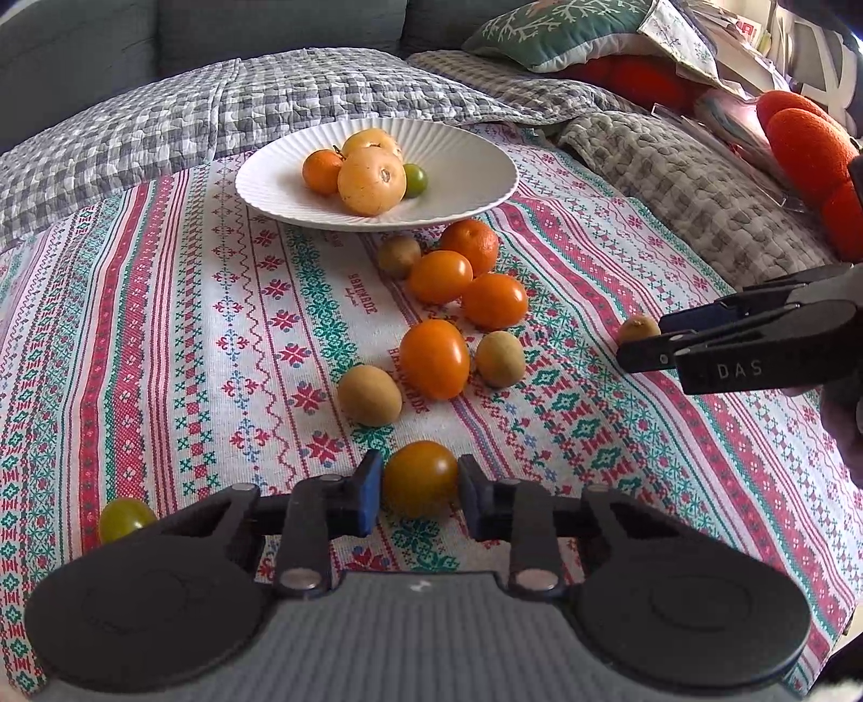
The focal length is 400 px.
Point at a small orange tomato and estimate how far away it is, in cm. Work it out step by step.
Pixel: (420, 475)
Edges: (419, 517), (421, 440)
Span in the image = sqrt((421 - 419)^2 + (517 - 440)^2) = 77 px
Physical span ≈ 2.9 cm
Depth = focal length * physical span / span in the image = 400 * 2.9 / 77 = 15.1 cm
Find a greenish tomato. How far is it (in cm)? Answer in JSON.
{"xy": [125, 518], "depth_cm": 11.6}
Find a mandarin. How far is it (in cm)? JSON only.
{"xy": [470, 245], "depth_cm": 23.6}
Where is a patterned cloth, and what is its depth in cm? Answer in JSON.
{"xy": [162, 324], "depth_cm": 20.4}
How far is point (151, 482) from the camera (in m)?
0.149
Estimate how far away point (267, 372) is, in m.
0.194
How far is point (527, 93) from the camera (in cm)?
45.3
